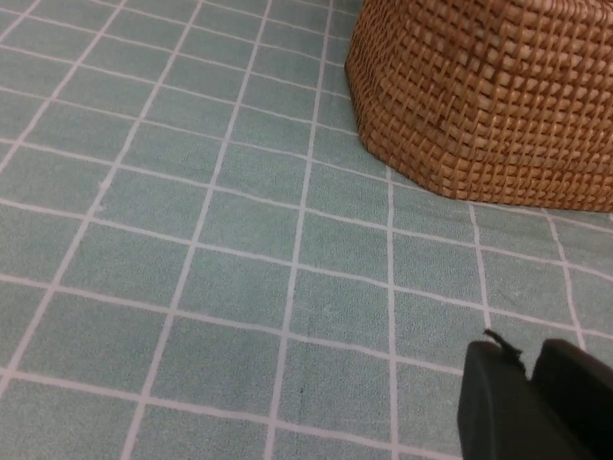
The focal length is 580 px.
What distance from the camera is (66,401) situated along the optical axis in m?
0.198

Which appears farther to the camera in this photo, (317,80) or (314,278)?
(317,80)

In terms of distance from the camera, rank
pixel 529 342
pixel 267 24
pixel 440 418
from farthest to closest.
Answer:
pixel 267 24
pixel 529 342
pixel 440 418

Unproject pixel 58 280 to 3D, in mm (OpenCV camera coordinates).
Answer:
(-101, 21, 233)

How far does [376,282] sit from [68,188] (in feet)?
0.499

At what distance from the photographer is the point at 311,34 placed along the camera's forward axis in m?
0.440

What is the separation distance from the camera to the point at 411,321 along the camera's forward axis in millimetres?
261

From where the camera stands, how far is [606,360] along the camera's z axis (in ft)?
0.891

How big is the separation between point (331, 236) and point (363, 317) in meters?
0.050

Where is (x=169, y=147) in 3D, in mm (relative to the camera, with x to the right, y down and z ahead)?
(-73, -44, 309)

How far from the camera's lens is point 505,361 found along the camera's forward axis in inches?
4.04

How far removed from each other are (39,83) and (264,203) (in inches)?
5.81

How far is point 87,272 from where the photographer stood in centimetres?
23.9

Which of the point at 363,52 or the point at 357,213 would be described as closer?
the point at 357,213

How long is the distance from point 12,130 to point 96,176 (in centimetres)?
5.3

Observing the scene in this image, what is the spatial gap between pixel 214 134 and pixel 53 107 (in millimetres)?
86

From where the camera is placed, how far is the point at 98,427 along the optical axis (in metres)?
0.194

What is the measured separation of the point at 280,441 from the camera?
20.6 centimetres

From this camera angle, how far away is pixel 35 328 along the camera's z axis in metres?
0.216

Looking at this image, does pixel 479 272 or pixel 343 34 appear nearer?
pixel 479 272

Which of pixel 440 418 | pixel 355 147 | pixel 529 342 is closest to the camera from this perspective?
pixel 440 418

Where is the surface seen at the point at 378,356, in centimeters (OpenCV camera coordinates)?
(3.0, 5.3, 24.2)

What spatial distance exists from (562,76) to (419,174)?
0.087 m
